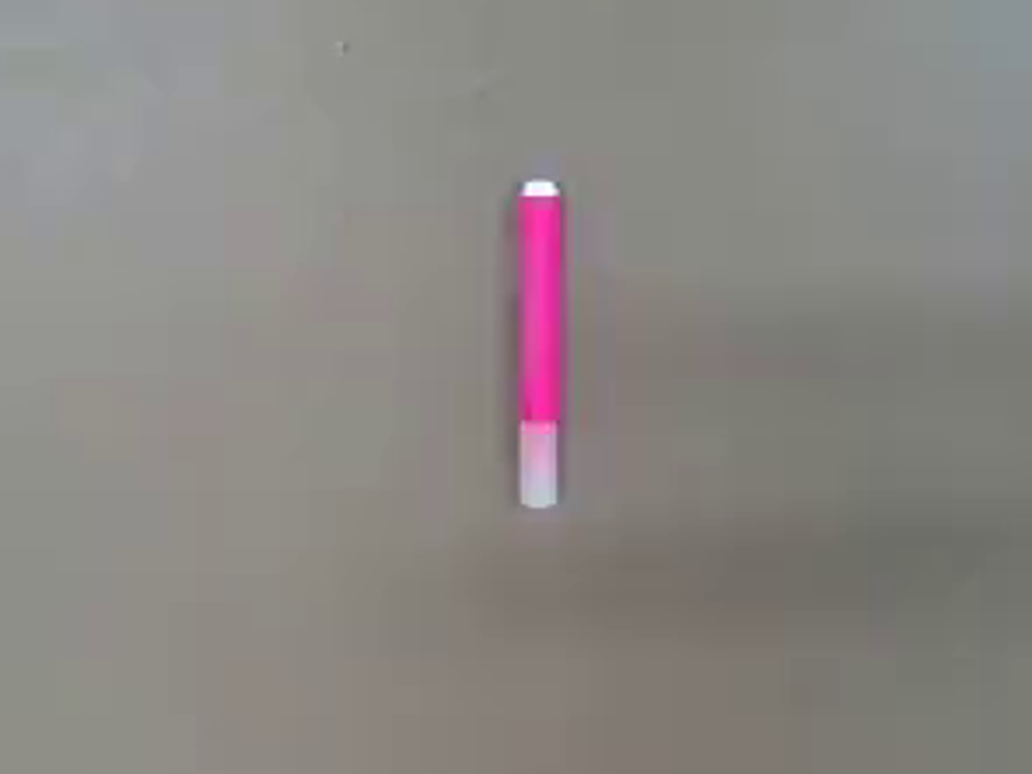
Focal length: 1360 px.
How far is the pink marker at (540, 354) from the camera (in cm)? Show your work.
True size ≈ 13.2 cm
Opposite edges: (540, 180), (540, 506)
Apparent size = 506 − 180 = 326 px
Depth = focal length × true size ÷ apparent size = 1360 × 13.2 ÷ 326 = 55.1 cm
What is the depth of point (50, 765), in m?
0.604
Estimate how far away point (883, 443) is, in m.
0.571
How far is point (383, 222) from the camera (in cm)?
55.1
